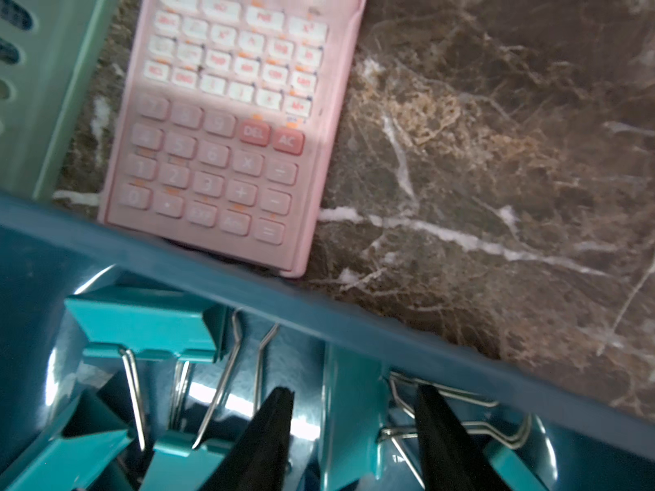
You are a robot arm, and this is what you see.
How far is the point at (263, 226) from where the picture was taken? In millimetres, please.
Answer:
105 millimeters
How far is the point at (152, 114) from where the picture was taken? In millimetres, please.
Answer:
107 millimeters
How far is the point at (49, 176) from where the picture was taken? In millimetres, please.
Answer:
127 millimeters
